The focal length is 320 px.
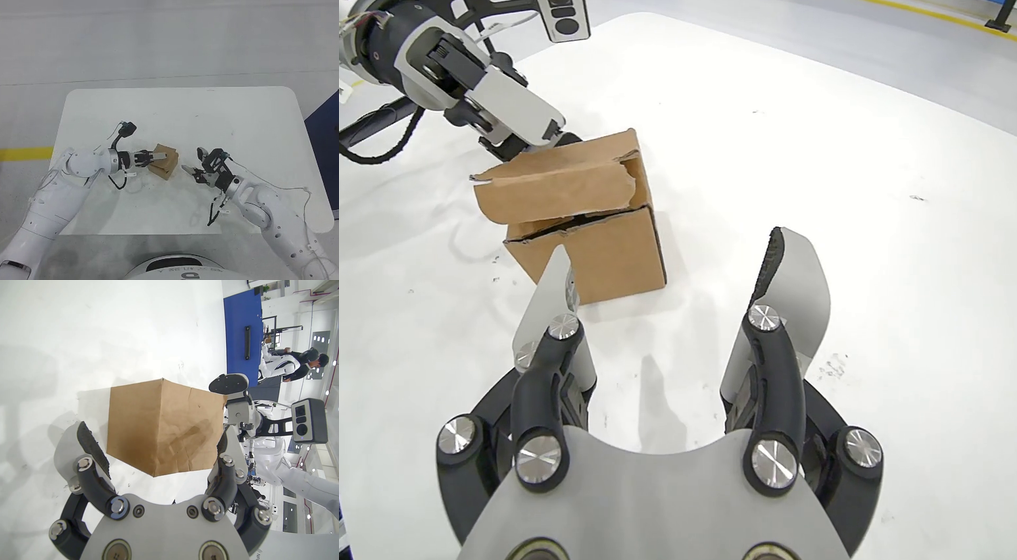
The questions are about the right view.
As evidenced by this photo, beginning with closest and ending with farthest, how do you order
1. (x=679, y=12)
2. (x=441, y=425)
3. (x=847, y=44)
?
(x=441, y=425) < (x=847, y=44) < (x=679, y=12)

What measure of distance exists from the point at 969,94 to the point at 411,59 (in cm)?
195.1

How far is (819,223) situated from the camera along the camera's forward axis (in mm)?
254

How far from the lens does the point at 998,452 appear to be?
0.170 metres

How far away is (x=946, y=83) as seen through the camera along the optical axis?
134.0cm

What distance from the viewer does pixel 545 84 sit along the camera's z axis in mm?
411

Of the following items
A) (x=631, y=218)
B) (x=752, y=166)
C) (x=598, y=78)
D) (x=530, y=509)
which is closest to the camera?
(x=530, y=509)

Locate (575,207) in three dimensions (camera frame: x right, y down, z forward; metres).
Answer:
(-0.051, -0.034, 0.151)

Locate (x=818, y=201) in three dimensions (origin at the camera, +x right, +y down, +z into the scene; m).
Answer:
(0.115, -0.064, 0.266)

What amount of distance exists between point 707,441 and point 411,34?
28.2cm

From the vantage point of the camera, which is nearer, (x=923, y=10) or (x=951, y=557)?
(x=951, y=557)

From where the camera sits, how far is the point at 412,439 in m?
0.200

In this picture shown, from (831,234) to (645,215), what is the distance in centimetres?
15.5

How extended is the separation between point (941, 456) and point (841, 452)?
0.508 feet

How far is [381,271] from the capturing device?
10.63 inches

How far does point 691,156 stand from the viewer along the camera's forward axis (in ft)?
1.011

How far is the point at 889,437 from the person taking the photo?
180mm

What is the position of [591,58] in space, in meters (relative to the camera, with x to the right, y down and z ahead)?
(-0.133, -0.327, 0.442)

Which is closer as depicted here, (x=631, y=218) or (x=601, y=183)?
(x=601, y=183)

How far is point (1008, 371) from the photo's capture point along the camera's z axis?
18.9cm

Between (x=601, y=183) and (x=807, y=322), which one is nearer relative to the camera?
(x=807, y=322)

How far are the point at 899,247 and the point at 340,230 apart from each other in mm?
508

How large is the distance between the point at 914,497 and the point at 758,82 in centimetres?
40.0
